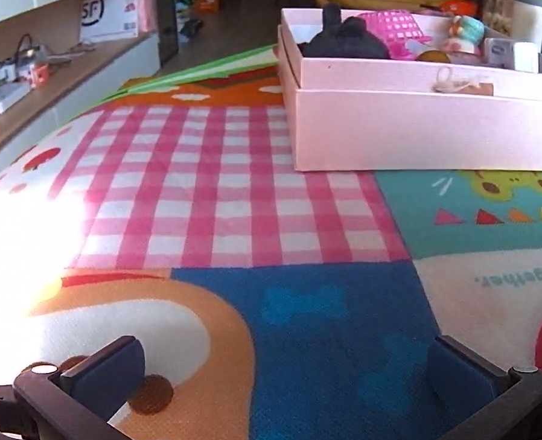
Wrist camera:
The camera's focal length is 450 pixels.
Looking at this photo, what's the depth of pixel (29, 121) (inches)? Digits only.
Answer: 46.8
Looking at this photo, what's the depth of pixel (168, 396) (inches)? Digits only.
Answer: 5.6
Looking at this photo, what's the depth of pixel (481, 110) (inches)? Digits only.
Answer: 9.4
